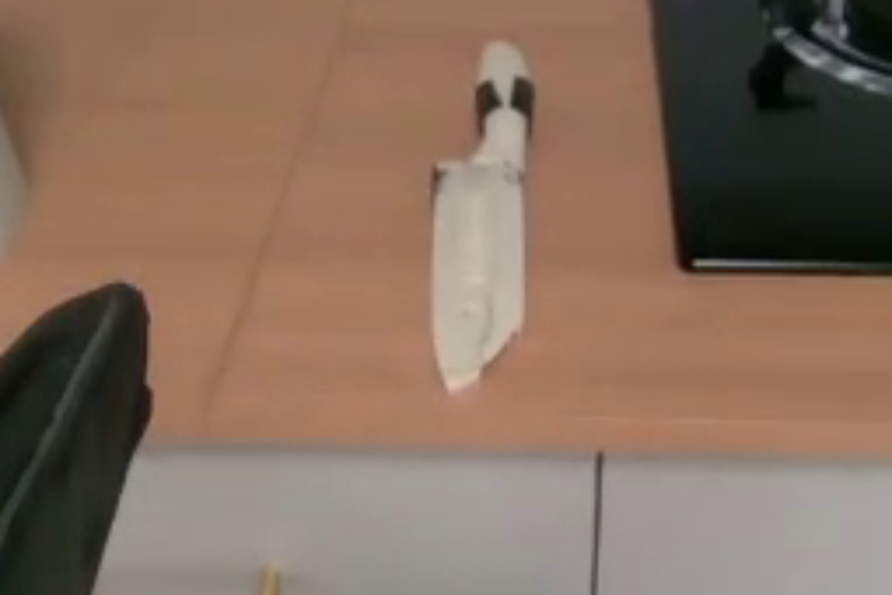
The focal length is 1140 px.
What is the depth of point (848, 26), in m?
0.64
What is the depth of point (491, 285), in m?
0.48
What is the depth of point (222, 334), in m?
0.48
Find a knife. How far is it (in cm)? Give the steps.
Pixel: (484, 180)
Endpoints: (436, 214), (524, 219)
Span in pixels = sqrt((524 - 436)^2 + (219 - 214)^2) = 88 px
Physical span ≈ 4.0 cm
Distance = focal length * physical span / span in pixels = 1140 * 4.0 / 88 = 51.8 cm
